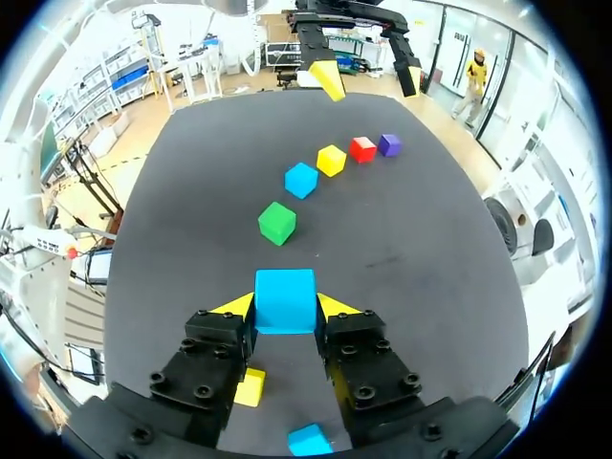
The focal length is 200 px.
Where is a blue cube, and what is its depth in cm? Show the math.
Location: (286, 300)
Edge pixels: (254, 301), (316, 301)
Size in pixels = 316 - 254 = 62 px
Physical size ≈ 2.9 cm
Depth = focal length · physical size / size in pixels = 200 · 2.9 / 62 = 9.4 cm
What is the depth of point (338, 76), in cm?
13.5
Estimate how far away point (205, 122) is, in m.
0.379
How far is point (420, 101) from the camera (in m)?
2.518
